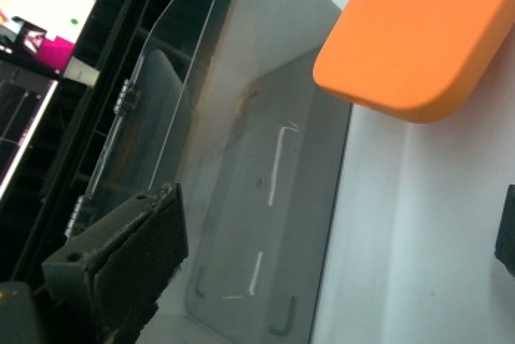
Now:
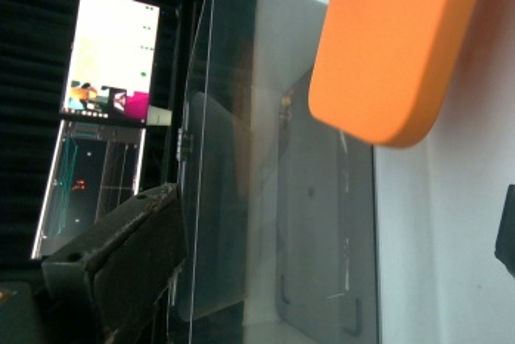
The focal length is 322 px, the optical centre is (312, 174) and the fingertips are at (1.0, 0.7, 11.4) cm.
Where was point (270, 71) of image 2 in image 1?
[243, 53]
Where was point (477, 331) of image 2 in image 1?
[423, 336]
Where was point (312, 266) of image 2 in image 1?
[243, 258]
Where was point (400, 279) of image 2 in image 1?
[348, 280]
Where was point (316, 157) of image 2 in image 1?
[274, 150]
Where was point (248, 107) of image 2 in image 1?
[201, 83]
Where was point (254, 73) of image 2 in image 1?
[221, 45]
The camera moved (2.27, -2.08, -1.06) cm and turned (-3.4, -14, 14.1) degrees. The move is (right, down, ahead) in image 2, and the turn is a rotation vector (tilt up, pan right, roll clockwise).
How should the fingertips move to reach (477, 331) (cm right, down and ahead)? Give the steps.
In image 1: (423, 336)
Lens distortion: small
Without the rotation = (423, 336) rotated by (3.4, 14, -14.1) degrees = (556, 288)
Parallax in x = 556 - 477 = 79 px
Pixels from centre = 556 - 312 = 244 px
Depth = (focal length * move right - pixels from centre * move ahead) / parallax = (322 * 2.27 - 244 * (-1.06)) / 79 = (730.94 - (-258.64)) / 79 = 989.58 / 79 = 12.5 cm
Right of the camera = (x - centre x) * depth / focal length = (477 - 312) * 12.5 / 322 = 6.4 cm
Down from the camera = (y - centre y) * depth / focal length = (331 - 174) * 12.5 / 322 = 6.1 cm
From the fingertips = (right, down, depth) - fingertips = (6.4, 6.1, 12.5) - (1.0, 0.7, 11.4) = (5.4, 5.4, 1.1) cm
Would closing now pinch that exact spot? no
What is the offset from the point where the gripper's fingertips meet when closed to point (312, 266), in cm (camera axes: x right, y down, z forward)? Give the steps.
In image 1: (243, 258)
Lens distortion: small
Without the rotation = (243, 258) rotated by (3.4, 14, -14.1) degrees = (342, 241)
Parallax in x = 342 - 312 = 30 px
Pixels from centre = 342 - 312 = 30 px
Depth = (focal length * move right - pixels from centre * move ahead) / parallax = (322 * 2.27 - 30 * (-1.06)) / 30 = (730.94 - (-31.8)) / 30 = 762.74 / 30 = 25.4 cm
Right of the camera = (x - centre x) * depth / focal length = (312 - 312) * 25.4 / 322 = 0.0 cm
Down from the camera = (y - centre y) * depth / focal length = (266 - 174) * 25.4 / 322 = 7.3 cm
From the fingertips = (right, down, depth) - fingertips = (0.0, 7.3, 25.4) - (1.0, 0.7, 11.4) = (-1.0, 6.6, 14.0) cm
Would closing now pinch that exact spot? no
